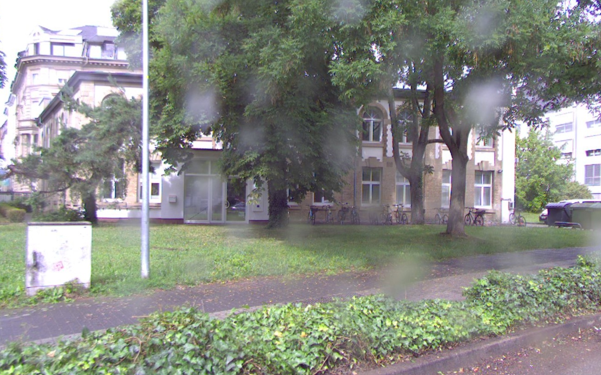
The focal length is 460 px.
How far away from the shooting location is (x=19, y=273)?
751 centimetres

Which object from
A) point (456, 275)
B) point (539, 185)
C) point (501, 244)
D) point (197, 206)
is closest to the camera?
point (456, 275)

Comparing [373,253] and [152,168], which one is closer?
[373,253]

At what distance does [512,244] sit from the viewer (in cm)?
1283

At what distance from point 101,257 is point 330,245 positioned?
5.38 metres

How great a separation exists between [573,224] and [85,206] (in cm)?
2318

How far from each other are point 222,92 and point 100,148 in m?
8.87

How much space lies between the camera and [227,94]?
1277 centimetres

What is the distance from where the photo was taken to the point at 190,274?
7560 millimetres

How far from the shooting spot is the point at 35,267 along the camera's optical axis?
242 inches

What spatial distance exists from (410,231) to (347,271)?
8691mm

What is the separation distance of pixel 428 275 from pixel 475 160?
71.9ft

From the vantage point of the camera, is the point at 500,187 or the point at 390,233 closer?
the point at 390,233

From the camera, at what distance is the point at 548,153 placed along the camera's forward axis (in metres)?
41.9

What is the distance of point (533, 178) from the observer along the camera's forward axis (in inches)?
1600

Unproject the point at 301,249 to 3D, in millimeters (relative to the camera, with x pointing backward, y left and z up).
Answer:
(-11030, -27, -1452)

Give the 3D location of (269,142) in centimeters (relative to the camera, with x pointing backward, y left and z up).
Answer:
(-1251, 84, 117)

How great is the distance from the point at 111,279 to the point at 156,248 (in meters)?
4.40

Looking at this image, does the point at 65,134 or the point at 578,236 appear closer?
the point at 578,236

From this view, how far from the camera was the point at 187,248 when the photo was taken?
11894mm

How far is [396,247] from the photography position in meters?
11.7

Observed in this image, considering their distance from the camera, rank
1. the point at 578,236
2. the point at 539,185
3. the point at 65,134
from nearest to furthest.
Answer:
the point at 578,236, the point at 65,134, the point at 539,185

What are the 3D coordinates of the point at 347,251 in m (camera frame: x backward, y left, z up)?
(-10.82, -1.11, -1.46)
